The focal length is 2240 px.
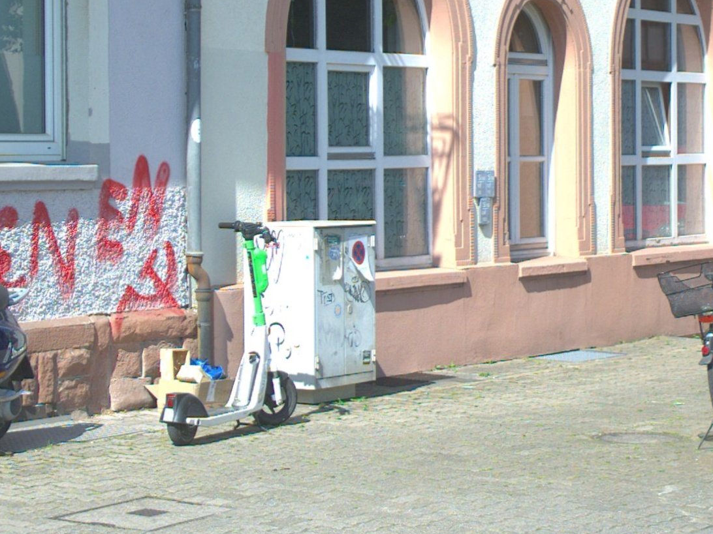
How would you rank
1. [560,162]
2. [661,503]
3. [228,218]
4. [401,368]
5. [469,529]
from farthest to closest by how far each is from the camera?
1. [560,162]
2. [401,368]
3. [228,218]
4. [661,503]
5. [469,529]

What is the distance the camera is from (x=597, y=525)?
969 centimetres

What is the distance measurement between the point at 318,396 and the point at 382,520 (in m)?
4.06

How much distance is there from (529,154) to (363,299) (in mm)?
3920

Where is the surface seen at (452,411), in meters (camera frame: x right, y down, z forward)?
(0.59, 0.88, 13.80)

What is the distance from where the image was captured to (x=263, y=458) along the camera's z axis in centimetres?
1156

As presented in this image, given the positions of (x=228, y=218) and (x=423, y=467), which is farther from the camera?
(x=228, y=218)

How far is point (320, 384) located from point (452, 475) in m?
2.72

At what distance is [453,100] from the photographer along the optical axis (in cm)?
1639

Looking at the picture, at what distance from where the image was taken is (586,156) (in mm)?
17944

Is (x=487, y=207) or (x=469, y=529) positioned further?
(x=487, y=207)

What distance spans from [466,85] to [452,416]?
3573 millimetres

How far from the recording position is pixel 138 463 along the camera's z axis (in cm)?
1134

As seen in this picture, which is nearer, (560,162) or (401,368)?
(401,368)

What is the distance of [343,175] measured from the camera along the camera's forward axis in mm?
15260

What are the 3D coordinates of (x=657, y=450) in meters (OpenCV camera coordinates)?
(1.62, 0.98, 12.12)

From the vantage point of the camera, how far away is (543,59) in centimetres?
1767

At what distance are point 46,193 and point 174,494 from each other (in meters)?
2.69

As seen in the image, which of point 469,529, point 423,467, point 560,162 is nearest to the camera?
point 469,529

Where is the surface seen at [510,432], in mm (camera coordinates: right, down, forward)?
(876, 934, 12755)

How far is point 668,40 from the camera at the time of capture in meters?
20.4

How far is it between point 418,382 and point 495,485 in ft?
14.9

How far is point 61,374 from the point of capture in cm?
1261
